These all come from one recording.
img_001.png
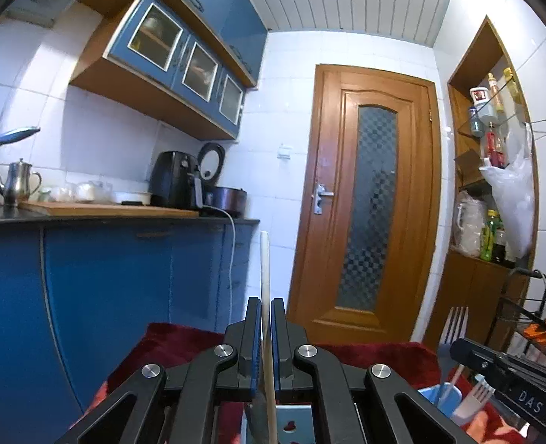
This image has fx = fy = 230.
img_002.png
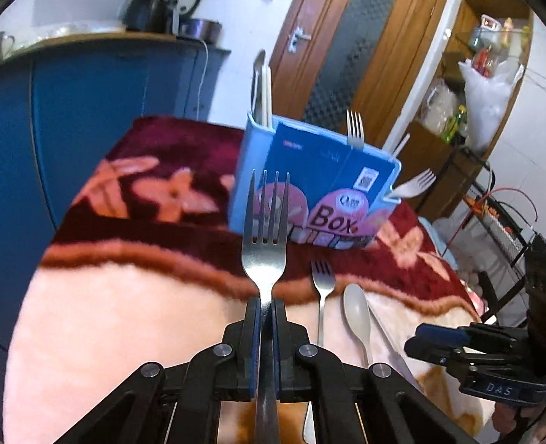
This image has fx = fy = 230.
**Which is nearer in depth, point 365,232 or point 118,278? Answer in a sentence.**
The nearer to the camera, of point 365,232 and point 118,278, is point 118,278.

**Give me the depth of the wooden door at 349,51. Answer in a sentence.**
The wooden door at 349,51 has a depth from the camera of 108.3cm.

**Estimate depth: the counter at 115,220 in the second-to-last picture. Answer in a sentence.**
The scene depth at the counter at 115,220 in the second-to-last picture is 50.9cm.

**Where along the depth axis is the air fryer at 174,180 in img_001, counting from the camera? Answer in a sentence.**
The image puts the air fryer at 174,180 in img_001 at a depth of 100.3cm.

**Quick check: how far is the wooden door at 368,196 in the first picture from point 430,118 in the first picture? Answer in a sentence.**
The wooden door at 368,196 in the first picture and point 430,118 in the first picture sit about 74.0cm from each other.

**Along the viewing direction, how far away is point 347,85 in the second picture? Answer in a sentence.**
The scene depth at point 347,85 in the second picture is 122.3cm.

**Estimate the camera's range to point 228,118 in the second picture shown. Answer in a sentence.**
Point 228,118 in the second picture shown sits 146.3cm from the camera.

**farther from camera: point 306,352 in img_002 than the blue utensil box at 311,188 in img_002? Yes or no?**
no

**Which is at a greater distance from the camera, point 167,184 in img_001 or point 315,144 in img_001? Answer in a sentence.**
In terms of distance to the camera, between point 167,184 in img_001 and point 315,144 in img_001 the larger belongs to point 315,144 in img_001.

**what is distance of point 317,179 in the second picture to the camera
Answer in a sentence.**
In camera coordinates, point 317,179 in the second picture has a depth of 20.2cm.

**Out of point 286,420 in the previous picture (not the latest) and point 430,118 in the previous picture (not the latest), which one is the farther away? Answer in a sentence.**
Looking at point 286,420 in the previous picture (not the latest) and point 430,118 in the previous picture (not the latest), the one further back is point 430,118 in the previous picture (not the latest).

